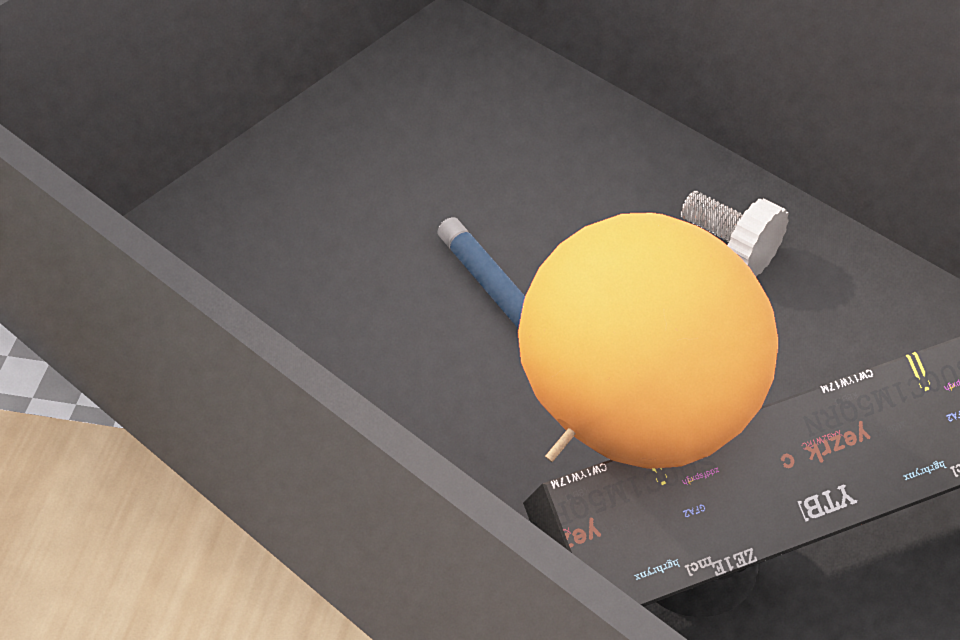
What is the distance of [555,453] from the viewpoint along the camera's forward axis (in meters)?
0.427

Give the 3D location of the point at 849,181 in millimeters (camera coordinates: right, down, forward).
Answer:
(140, -53, 596)

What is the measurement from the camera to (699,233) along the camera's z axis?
0.420 metres

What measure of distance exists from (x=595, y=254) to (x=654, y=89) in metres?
0.247

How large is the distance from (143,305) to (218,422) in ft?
0.142

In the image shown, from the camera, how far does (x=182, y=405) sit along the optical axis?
49.4 cm

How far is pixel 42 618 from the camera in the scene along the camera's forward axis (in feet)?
1.669

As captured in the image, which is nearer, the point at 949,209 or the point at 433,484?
the point at 433,484

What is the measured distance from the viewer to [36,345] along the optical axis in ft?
1.882

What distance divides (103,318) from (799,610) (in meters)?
0.239

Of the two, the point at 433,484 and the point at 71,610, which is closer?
the point at 433,484

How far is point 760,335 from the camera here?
0.414 m

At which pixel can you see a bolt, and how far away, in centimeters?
[740, 230], 57.1 centimeters

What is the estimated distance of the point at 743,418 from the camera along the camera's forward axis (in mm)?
419

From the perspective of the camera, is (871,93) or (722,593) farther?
(871,93)

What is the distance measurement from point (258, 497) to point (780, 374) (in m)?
0.192

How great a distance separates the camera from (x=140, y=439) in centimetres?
55.1

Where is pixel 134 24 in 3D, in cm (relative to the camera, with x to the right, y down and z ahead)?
(-12.6, -10.8, 57.3)
